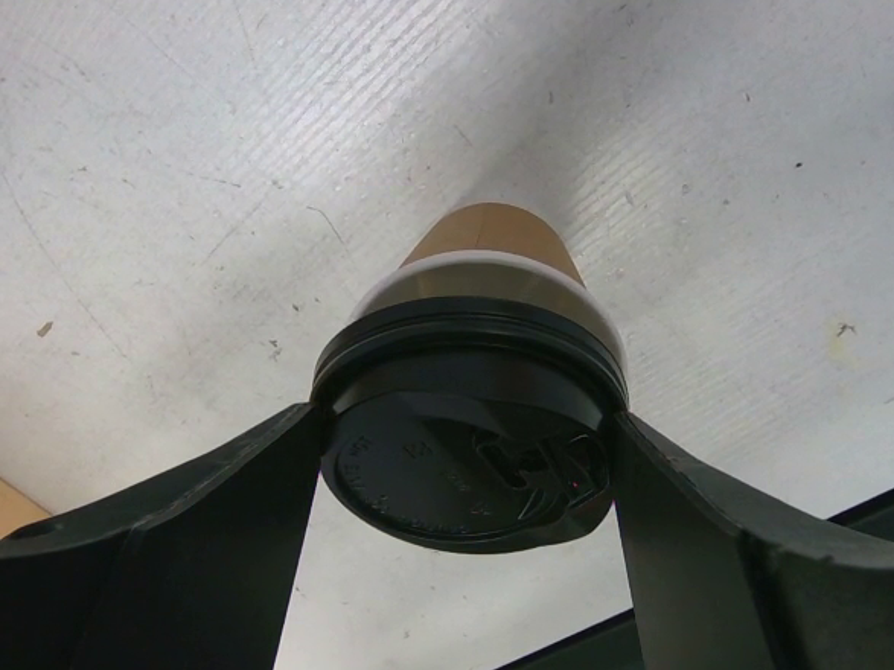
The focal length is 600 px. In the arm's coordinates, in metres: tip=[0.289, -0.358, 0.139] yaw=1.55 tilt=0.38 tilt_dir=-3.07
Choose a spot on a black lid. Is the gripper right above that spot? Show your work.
Black lid: at (468, 405)
Going straight down, the gripper lands at: (464, 419)
Offset right in the image: about 0.002 m
Offset up in the image: about 0.013 m
Image right, in the arm's axes = (cos(yaw), sin(yaw)) = (cos(1.55), sin(1.55)) = (0.021, 1.000)
Image up, in the arm's axes = (-sin(yaw), cos(yaw)) = (-1.000, 0.021)
Move = offset right * image right + offset up * image up = 0.002 * (0.021, 1.000) + 0.013 * (-1.000, 0.021) = (-0.013, 0.002) m
Goal = tip + move = (0.289, -0.358) + (-0.013, 0.002) = (0.276, -0.356) m
Distance to move = sqrt((-0.013)^2 + 0.002^2) = 0.013 m
Lined up (within 0.02 m)? 0.013 < 0.02, so yes
